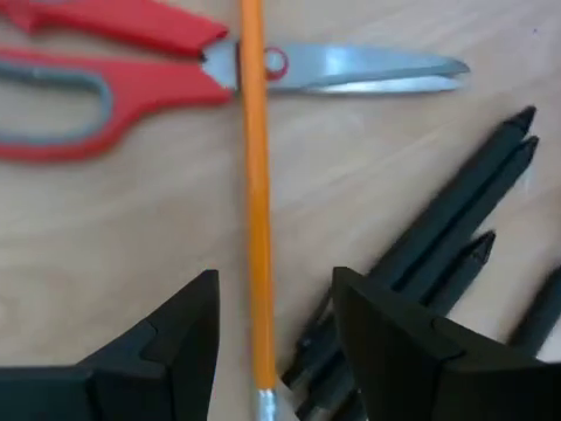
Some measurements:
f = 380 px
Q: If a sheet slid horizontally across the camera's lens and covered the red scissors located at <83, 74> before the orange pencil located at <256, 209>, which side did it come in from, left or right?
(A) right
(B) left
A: B
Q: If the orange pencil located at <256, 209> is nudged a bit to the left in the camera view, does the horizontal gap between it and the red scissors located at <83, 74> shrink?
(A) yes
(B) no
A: A
